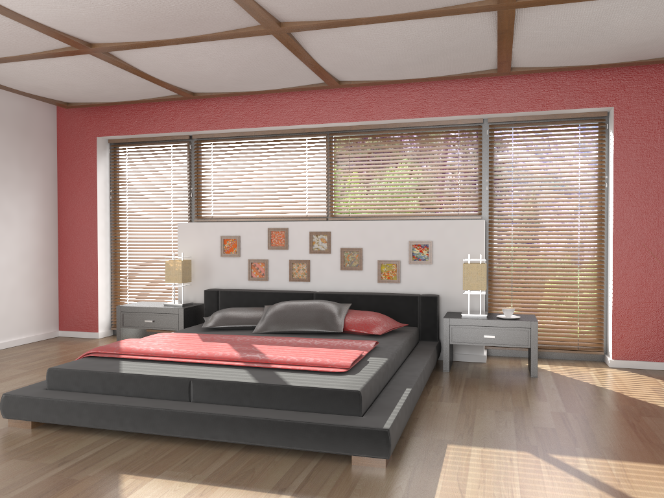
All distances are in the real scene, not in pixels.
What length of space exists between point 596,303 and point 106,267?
4.82m

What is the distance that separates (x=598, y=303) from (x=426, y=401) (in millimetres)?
2063

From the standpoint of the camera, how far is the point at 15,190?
5.59m

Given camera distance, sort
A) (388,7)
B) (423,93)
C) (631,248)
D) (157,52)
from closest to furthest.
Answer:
(388,7) < (157,52) < (631,248) < (423,93)

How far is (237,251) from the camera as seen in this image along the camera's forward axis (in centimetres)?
544

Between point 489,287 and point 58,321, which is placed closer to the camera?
point 489,287

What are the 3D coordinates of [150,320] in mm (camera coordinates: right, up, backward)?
(-1646, -645, -5221)

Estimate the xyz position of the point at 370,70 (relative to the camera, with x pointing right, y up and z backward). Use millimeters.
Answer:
(296, 1372, -4415)

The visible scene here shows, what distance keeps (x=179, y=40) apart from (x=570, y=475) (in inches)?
134

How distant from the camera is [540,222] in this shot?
4946mm

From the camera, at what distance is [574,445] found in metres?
2.90

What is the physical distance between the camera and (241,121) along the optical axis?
5.52 meters

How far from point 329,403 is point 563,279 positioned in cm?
292

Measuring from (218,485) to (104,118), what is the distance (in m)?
4.62

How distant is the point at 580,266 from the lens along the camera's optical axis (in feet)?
16.0

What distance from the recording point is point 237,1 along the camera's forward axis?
126 inches

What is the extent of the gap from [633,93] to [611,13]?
1.48 meters

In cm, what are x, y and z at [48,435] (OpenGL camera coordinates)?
(-150, -99, -306)

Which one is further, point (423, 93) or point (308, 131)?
point (308, 131)

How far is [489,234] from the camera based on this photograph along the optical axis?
5069mm

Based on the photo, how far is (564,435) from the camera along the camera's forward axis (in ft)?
10.0

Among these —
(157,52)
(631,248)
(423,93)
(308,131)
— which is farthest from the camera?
(308,131)

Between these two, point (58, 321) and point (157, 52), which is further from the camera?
point (58, 321)
